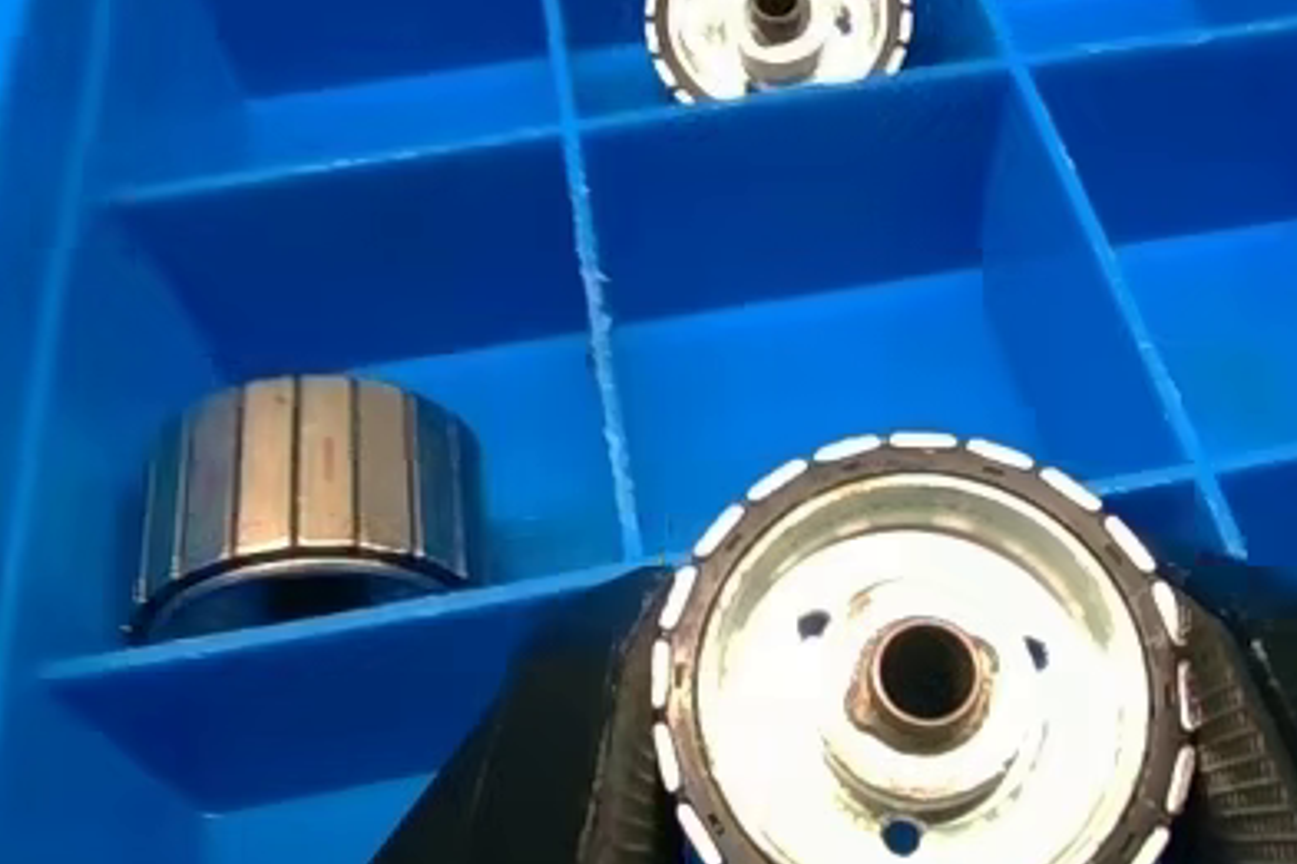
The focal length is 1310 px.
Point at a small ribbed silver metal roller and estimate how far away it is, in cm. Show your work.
Pixel: (302, 491)
Endpoints: (148, 518), (479, 471)
Size in the image = sqrt((479 - 148)**2 + (518 - 471)**2) = 334 px
Real size ~ 3.1 cm
Depth = focal length * real size / size in the image = 1310 * 3.1 / 334 = 12.2 cm
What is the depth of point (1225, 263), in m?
0.18
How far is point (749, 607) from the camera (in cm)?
9.7
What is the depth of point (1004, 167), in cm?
15.7
